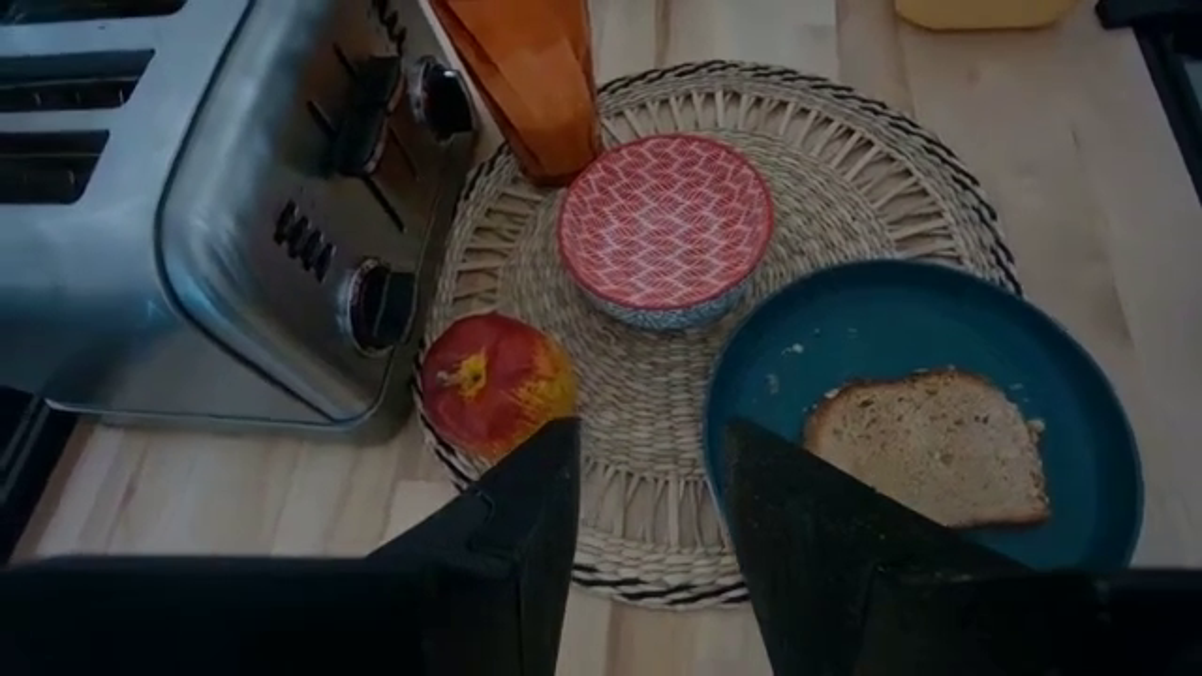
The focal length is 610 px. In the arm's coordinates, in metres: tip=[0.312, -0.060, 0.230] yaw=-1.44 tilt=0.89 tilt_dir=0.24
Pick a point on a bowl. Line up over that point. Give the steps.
Bowl: at (665, 215)
Spot straight below the gripper: (689, 614)
Gap right in the image: about 0.003 m
Gap up in the image: about 0.202 m
Image right, in the arm's axes = (cos(yaw), sin(yaw)) = (cos(-1.44), sin(-1.44)) = (0.130, -0.991)
Image up, in the arm's axes = (-sin(yaw), cos(yaw)) = (0.991, 0.130)
Move = gap right * image right + gap up * image up = 0.003 * (0.130, -0.991) + 0.202 * (0.991, 0.130) = (0.201, 0.023) m
Target = tip + move = (0.312, -0.060) + (0.201, 0.023) = (0.513, -0.037) m
Distance to move = sqrt(0.201^2 + 0.023^2) = 0.202 m
Lined up before the move (within 0.02 m)? 0.202 >= 0.02, so no
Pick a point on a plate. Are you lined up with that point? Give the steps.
Plate: at (874, 320)
Spot straight below the gripper: (689, 614)
Gap right in the image: about 0.116 m
Gap up in the image: about 0.148 m
Image right, in the arm's axes = (cos(yaw), sin(yaw)) = (cos(-1.44), sin(-1.44)) = (0.130, -0.991)
Image up, in the arm's axes = (-sin(yaw), cos(yaw)) = (0.991, 0.130)
Move = gap right * image right + gap up * image up = 0.116 * (0.130, -0.991) + 0.148 * (0.991, 0.130) = (0.162, -0.096) m
Target = tip + move = (0.312, -0.060) + (0.162, -0.096) = (0.474, -0.156) m
Distance to move = sqrt(0.162^2 + (-0.096)^2) = 0.188 m
Lined up (within 0.02 m)? 0.188 >= 0.02, so no
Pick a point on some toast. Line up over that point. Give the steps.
Toast: at (928, 434)
Spot straight below the gripper: (689, 614)
Gap right in the image: about 0.129 m
Gap up in the image: about 0.079 m
Image right, in the arm's axes = (cos(yaw), sin(yaw)) = (cos(-1.44), sin(-1.44)) = (0.130, -0.991)
Image up, in the arm's axes = (-sin(yaw), cos(yaw)) = (0.991, 0.130)
Move = gap right * image right + gap up * image up = 0.129 * (0.130, -0.991) + 0.079 * (0.991, 0.130) = (0.095, -0.118) m
Target = tip + move = (0.312, -0.060) + (0.095, -0.118) = (0.407, -0.178) m
Distance to move = sqrt(0.095^2 + (-0.118)^2) = 0.151 m
Lined up before the move (within 0.02 m)? 0.151 >= 0.02, so no
